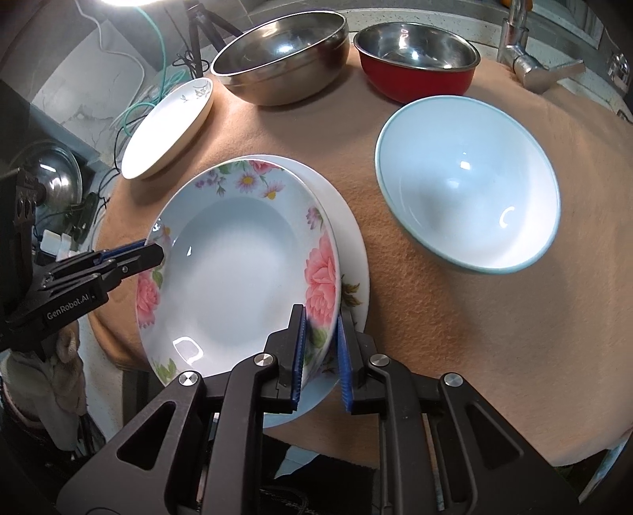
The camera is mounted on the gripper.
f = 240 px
Measure the straight-line distance from the red bowl @ (415,66) to the spot at (206,146). Give it in centimeters.
~22.5 cm
Measure the straight-line distance from the pale blue bowl @ (467,197) to the spot at (205,166). Give it in centimeters.
~24.1 cm
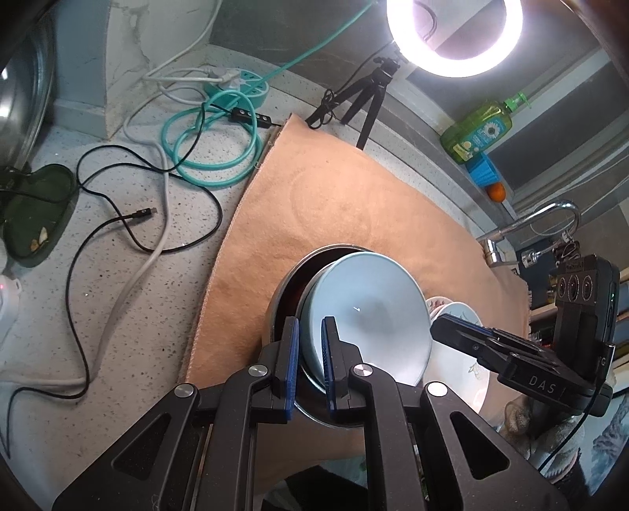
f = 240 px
Measure the straight-line distance from the steel basin @ (274,311) to the pale blue bowls @ (366,311). Give it in centimeters.
~6.6 cm
Measure the straight-line distance from the spot at (343,201) to the spot at (351,131). Give it in centimeters.
~25.6 cm
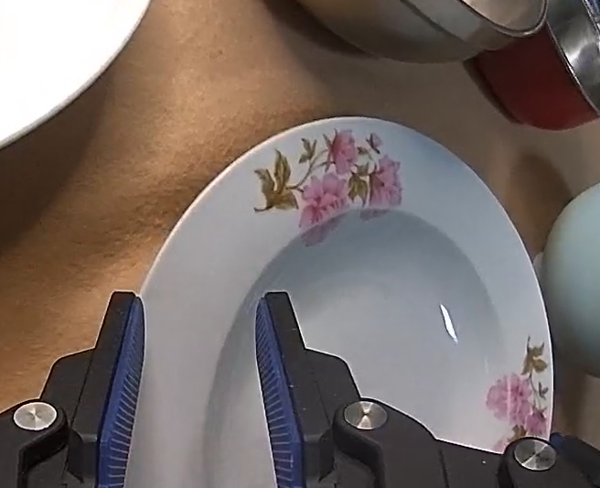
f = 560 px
Measure the straight-line distance from the pink-flower deep plate @ (407,319) to the red bowl @ (549,86). Give it in centimeters.
~13.7 cm
Measure the straight-line distance from the spot at (31,297) to the spot at (273,34). Give it in centimeters.
~12.8 cm
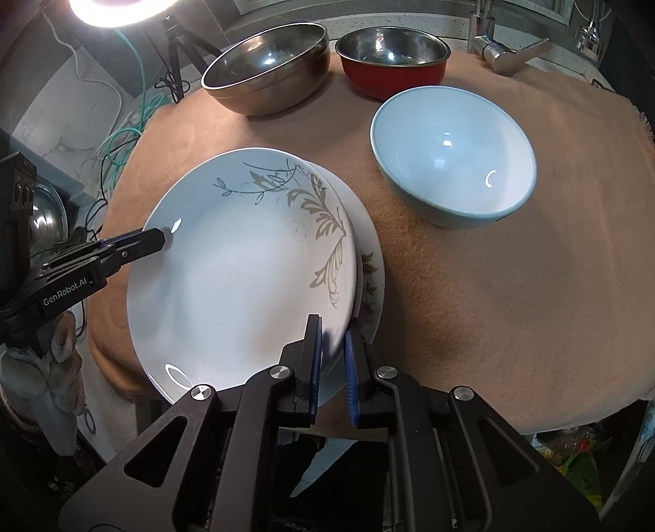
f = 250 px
Measure the straight-line distance from the spot at (342,143) to the pale bowl @ (452,175). Give it in centimeters.
~10.0 cm
Measure the straight-line distance from the spot at (531,218) to the spot at (421,396). Give it in centimeters.
~17.9 cm
